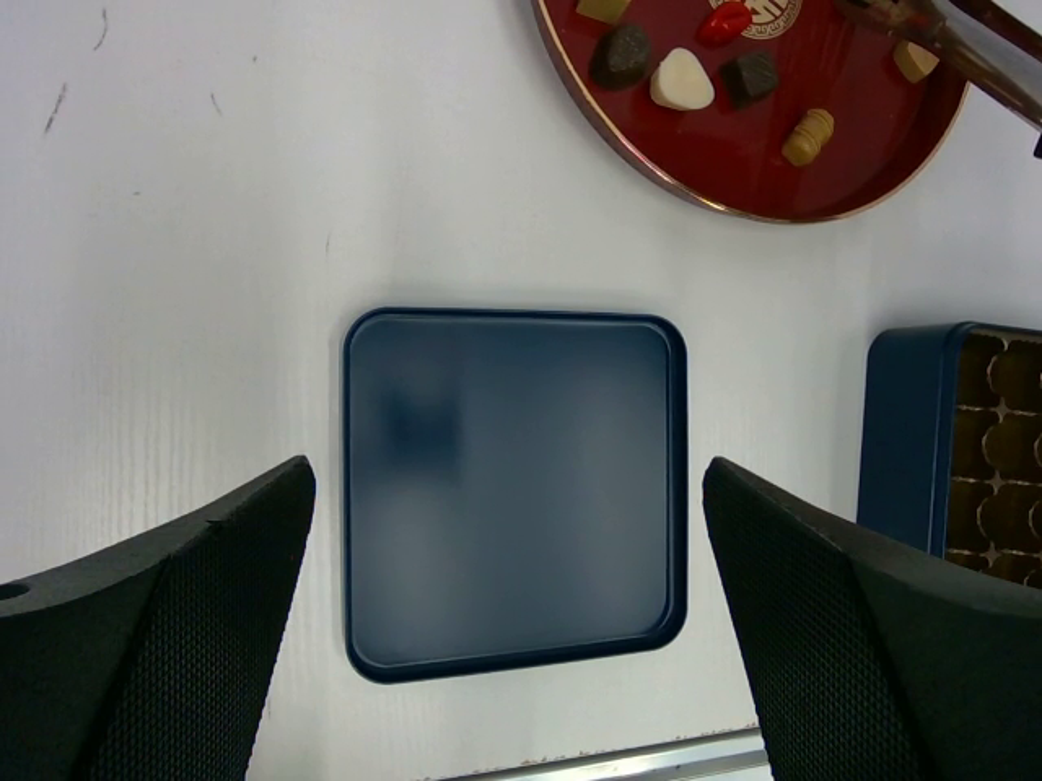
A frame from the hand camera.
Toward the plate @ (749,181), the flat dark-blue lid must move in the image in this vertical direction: up.
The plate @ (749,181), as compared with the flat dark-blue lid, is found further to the right in the image.
